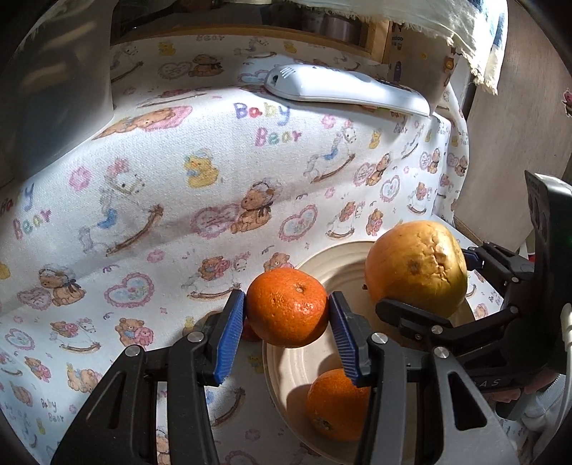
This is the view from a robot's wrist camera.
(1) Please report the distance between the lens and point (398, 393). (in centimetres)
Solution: 4.7 cm
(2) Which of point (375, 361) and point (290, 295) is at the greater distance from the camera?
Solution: Point (290, 295)
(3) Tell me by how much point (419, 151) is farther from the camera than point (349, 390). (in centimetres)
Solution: 12.5 cm
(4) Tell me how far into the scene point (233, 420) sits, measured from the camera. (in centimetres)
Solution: 10.9 cm
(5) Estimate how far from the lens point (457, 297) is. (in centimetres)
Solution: 11.7 cm
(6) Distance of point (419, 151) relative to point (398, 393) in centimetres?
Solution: 26.3 cm
